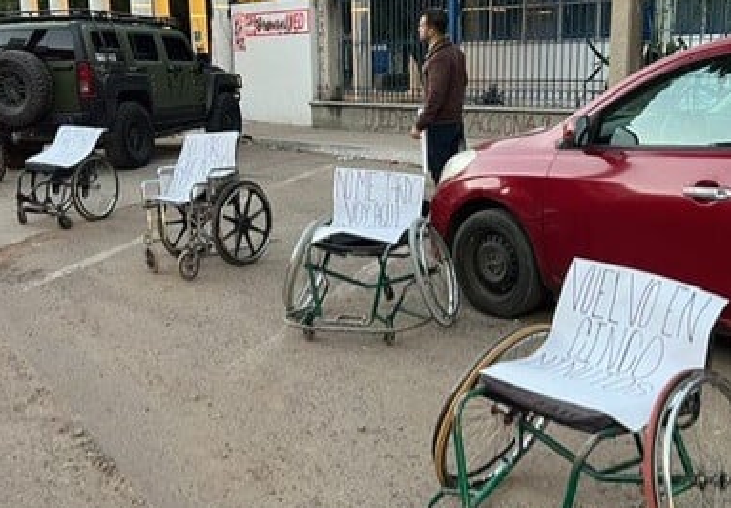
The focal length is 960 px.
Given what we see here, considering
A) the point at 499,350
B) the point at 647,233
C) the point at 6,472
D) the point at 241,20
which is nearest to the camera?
the point at 499,350

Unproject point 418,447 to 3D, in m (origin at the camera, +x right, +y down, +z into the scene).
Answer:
(0.23, 0.83, 4.08)

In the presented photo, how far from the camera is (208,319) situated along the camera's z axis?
603cm

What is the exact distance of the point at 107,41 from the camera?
12.6 meters

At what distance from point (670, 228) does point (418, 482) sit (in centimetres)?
184

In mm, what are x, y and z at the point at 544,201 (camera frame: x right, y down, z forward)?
(989, -289, 5263)

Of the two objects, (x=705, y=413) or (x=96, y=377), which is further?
(x=96, y=377)

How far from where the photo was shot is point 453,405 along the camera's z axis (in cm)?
316

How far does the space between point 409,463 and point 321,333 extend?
183cm

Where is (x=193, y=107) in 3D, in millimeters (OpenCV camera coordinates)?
(-2538, -2159, 14178)

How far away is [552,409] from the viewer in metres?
2.87

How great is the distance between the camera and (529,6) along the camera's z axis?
14.0 m

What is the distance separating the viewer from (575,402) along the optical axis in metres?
2.87

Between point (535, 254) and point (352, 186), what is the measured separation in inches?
46.1

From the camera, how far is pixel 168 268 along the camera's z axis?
7420 mm

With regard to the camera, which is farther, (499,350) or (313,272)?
(313,272)

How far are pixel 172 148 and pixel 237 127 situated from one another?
44.9 inches

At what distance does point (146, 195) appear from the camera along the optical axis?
7234 mm

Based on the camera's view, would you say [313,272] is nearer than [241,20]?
Yes

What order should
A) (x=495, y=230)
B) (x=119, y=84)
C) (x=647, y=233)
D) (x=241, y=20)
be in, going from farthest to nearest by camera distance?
(x=241, y=20) → (x=119, y=84) → (x=495, y=230) → (x=647, y=233)

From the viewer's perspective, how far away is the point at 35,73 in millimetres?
11490

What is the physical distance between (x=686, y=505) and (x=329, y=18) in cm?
1465

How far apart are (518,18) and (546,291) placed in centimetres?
965
